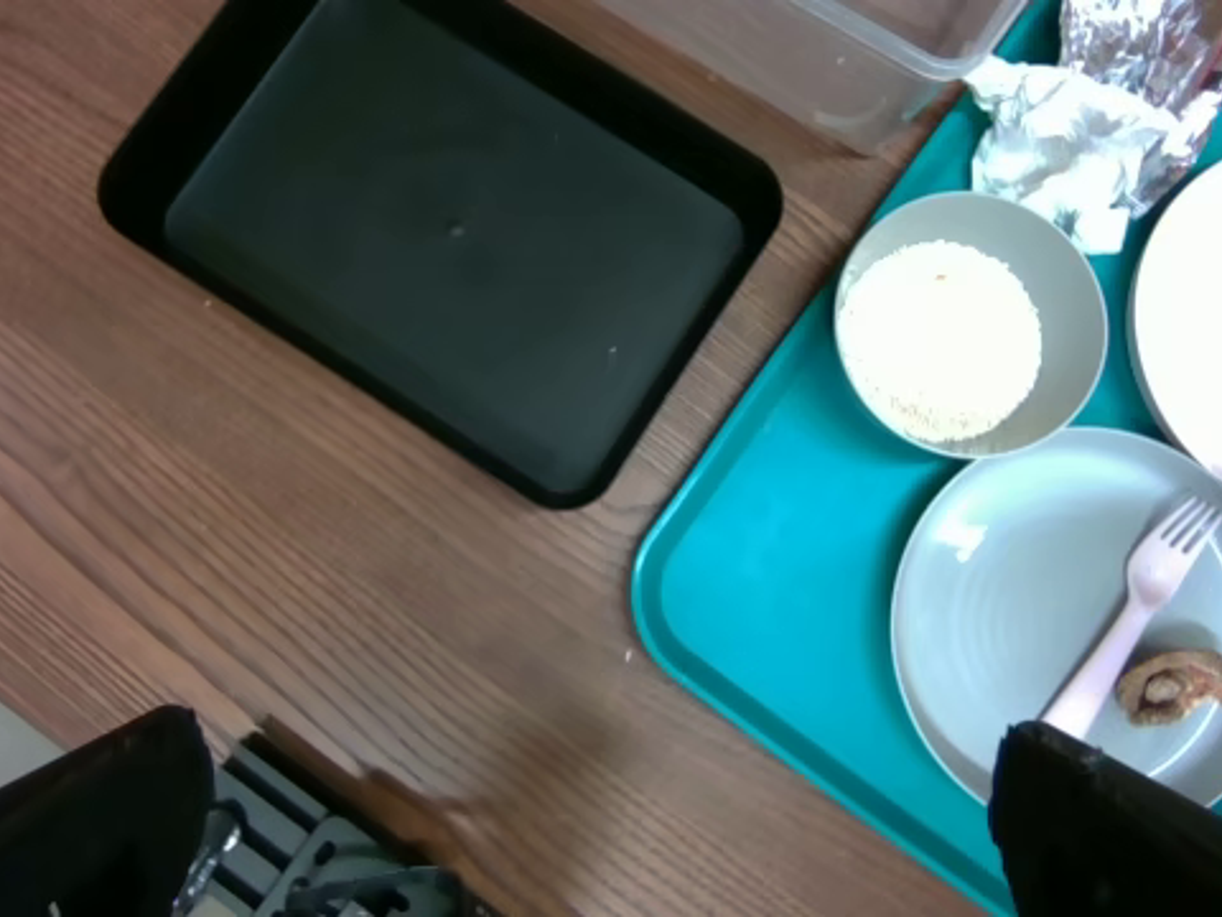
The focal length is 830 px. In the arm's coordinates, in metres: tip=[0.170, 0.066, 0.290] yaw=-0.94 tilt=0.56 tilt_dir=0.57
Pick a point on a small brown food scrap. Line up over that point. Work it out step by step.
Small brown food scrap: at (1179, 678)
Going straight down, the gripper lands at: (574, 596)
Error right in the image ≈ 0.277 m
Error up in the image ≈ -0.033 m
Image right, in the arm's axes = (cos(yaw), sin(yaw)) = (cos(-0.94), sin(-0.94)) = (0.590, -0.808)
Image up, in the arm's axes = (-sin(yaw), cos(yaw)) = (0.808, 0.590)
Move = error right * image right + error up * image up = 0.277 * (0.590, -0.808) + (-0.033) * (0.808, 0.590) = (0.137, -0.243) m
New position = tip + move = (0.170, 0.066) + (0.137, -0.243) = (0.307, -0.177) m
Distance to move = sqrt(0.137^2 + (-0.243)^2) = 0.279 m
Lined up to begin with (within 0.02 m)? 0.279 >= 0.02, so no
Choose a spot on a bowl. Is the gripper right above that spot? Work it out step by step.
Bowl: at (966, 217)
Going straight down, the gripper lands at: (574, 596)
Error right in the image ≈ 0.177 m
Error up in the image ≈ 0.176 m
Image right, in the arm's axes = (cos(yaw), sin(yaw)) = (cos(-0.94), sin(-0.94)) = (0.590, -0.808)
Image up, in the arm's axes = (-sin(yaw), cos(yaw)) = (0.808, 0.590)
Move = error right * image right + error up * image up = 0.177 * (0.590, -0.808) + 0.176 * (0.808, 0.590) = (0.247, -0.039) m
New position = tip + move = (0.170, 0.066) + (0.247, -0.039) = (0.417, 0.027) m
Distance to move = sqrt(0.247^2 + (-0.039)^2) = 0.250 m
Lined up (within 0.02 m)? 0.250 >= 0.02, so no
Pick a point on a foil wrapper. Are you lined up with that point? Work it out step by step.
Foil wrapper: at (1101, 118)
Going straight down, the gripper lands at: (574, 596)
Error right in the image ≈ 0.235 m
Error up in the image ≈ 0.221 m
Image right, in the arm's axes = (cos(yaw), sin(yaw)) = (cos(-0.94), sin(-0.94)) = (0.590, -0.808)
Image up, in the arm's axes = (-sin(yaw), cos(yaw)) = (0.808, 0.590)
Move = error right * image right + error up * image up = 0.235 * (0.590, -0.808) + 0.221 * (0.808, 0.590) = (0.317, -0.059) m
New position = tip + move = (0.170, 0.066) + (0.317, -0.059) = (0.487, 0.007) m
Distance to move = sqrt(0.317^2 + (-0.059)^2) = 0.322 m
Lined up (within 0.02 m)? 0.322 >= 0.02, so no
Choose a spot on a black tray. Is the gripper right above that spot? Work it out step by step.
Black tray: at (416, 182)
Going straight down, the gripper lands at: (574, 596)
Error right in the image ≈ -0.082 m
Error up in the image ≈ 0.202 m
Image right, in the arm's axes = (cos(yaw), sin(yaw)) = (cos(-0.94), sin(-0.94)) = (0.590, -0.808)
Image up, in the arm's axes = (-sin(yaw), cos(yaw)) = (0.808, 0.590)
Move = error right * image right + error up * image up = -0.082 * (0.590, -0.808) + 0.202 * (0.808, 0.590) = (0.115, 0.185) m
New position = tip + move = (0.170, 0.066) + (0.115, 0.185) = (0.285, 0.251) m
Distance to move = sqrt(0.115^2 + 0.185^2) = 0.218 m
Lined up (within 0.02 m)? 0.218 >= 0.02, so no
